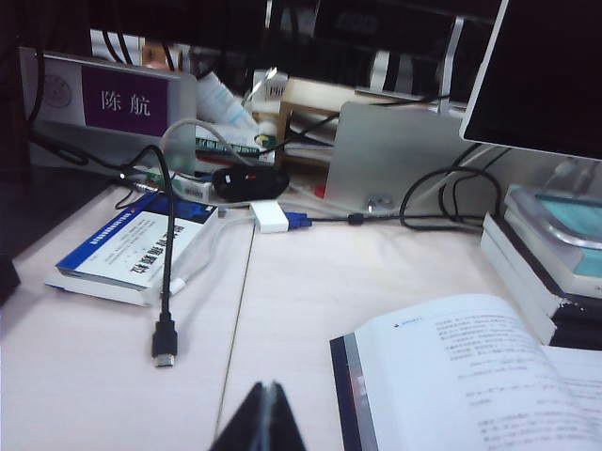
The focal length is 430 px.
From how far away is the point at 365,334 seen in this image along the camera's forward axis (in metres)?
0.39

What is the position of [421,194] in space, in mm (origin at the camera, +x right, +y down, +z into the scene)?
(168, -49, 634)

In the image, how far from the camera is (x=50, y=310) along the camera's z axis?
0.38 meters

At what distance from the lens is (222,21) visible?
1.964 ft

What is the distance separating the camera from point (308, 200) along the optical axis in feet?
2.15

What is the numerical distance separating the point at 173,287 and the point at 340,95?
18.11 inches

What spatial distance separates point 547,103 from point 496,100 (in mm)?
53

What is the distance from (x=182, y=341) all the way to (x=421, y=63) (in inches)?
24.22

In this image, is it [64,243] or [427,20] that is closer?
[64,243]

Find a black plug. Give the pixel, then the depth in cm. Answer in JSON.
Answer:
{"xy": [165, 347], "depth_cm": 34.9}

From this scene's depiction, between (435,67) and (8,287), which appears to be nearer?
(8,287)

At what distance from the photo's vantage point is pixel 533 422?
0.905ft

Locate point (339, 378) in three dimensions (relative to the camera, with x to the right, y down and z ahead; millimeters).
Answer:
(26, 129, 364)

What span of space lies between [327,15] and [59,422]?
0.63 metres

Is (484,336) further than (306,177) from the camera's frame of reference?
No

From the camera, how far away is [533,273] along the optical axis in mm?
483

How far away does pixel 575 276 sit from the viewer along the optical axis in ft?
1.47

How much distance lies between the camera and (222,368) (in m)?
0.35

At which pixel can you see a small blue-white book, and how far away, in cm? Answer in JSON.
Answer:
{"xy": [133, 248], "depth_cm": 43.9}
